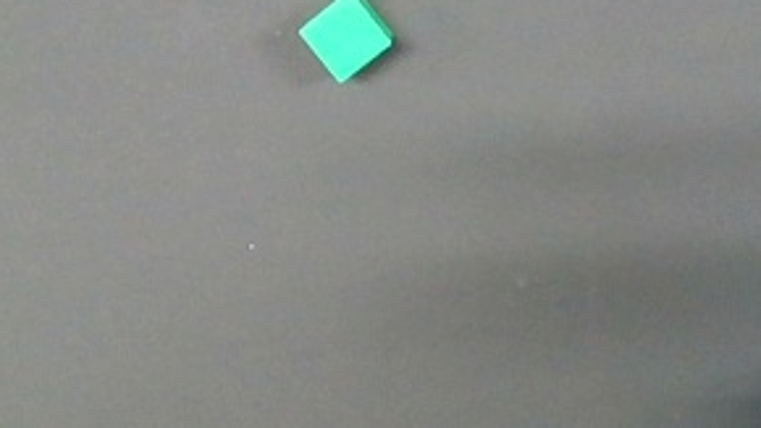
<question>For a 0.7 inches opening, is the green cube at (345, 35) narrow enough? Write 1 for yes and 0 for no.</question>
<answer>0</answer>
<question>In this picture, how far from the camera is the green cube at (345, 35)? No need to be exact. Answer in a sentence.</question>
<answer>I'd estimate 21 inches.</answer>
